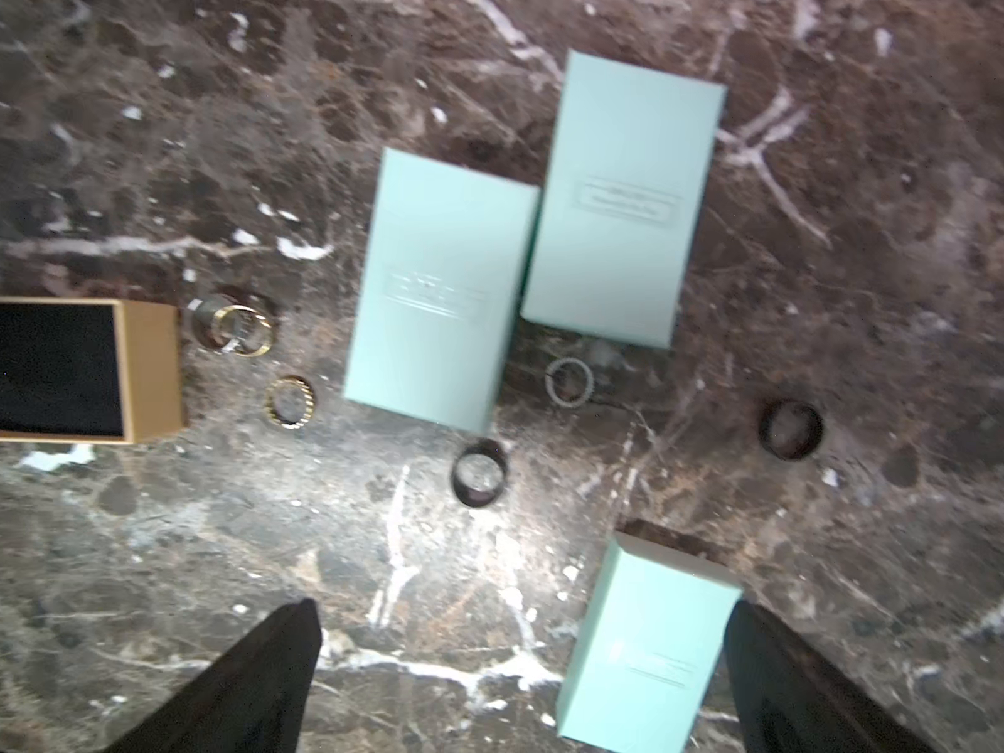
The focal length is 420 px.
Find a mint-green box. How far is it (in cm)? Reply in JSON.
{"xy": [635, 134], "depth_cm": 13.6}
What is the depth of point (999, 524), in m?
0.180
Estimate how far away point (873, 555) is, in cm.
18.2
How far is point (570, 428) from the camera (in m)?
0.176
